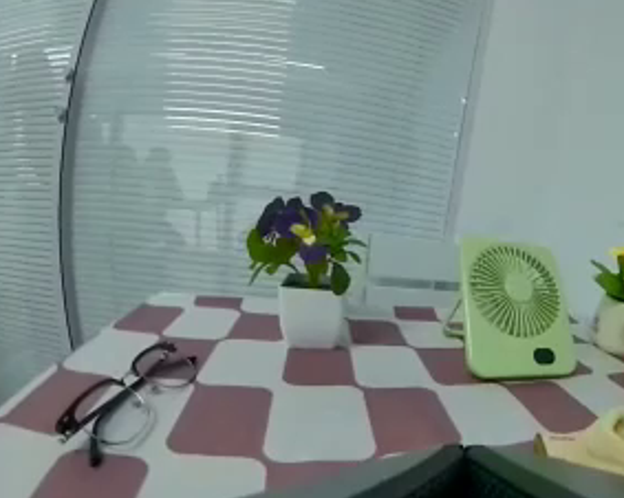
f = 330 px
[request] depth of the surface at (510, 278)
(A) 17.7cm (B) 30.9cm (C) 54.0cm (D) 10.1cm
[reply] B
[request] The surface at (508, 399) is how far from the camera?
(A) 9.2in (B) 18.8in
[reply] A
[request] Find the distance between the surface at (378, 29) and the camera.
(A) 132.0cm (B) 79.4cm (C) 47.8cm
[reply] B
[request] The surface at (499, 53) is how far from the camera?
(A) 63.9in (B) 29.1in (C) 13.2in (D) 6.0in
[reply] B
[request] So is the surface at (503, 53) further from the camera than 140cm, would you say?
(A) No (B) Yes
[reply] A
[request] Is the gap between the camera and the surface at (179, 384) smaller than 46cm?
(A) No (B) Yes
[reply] B
